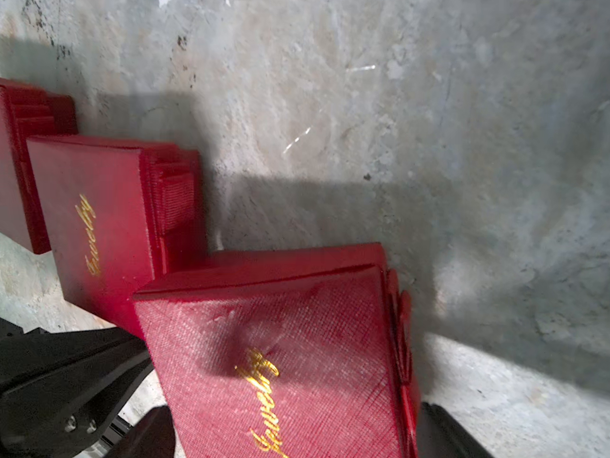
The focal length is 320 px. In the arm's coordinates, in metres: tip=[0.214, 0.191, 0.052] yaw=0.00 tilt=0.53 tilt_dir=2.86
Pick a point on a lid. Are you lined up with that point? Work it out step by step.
Lid: at (317, 405)
Where the gripper would land: (309, 397)
Gap right in the picture ≈ 0.003 m
Gap up in the picture ≈ -0.003 m
Picture right, in the arm's axes = (cos(yaw), sin(yaw)) = (cos(0.00), sin(0.00)) = (1.000, 0.000)
Picture up, in the arm's axes = (-sin(yaw), cos(yaw)) = (0.000, 1.000)
Move = gap right * picture right + gap up * picture up = 0.003 * (1.000, 0.000) + (-0.003) * (0.000, 1.000) = (0.003, -0.003) m
Target = tip + move = (0.214, 0.191) + (0.003, -0.003) = (0.217, 0.188) m
Length of the move = sqrt(0.003^2 + (-0.003)^2) = 0.004 m
Lined up (within 0.02 m)? 0.004 < 0.02, so yes
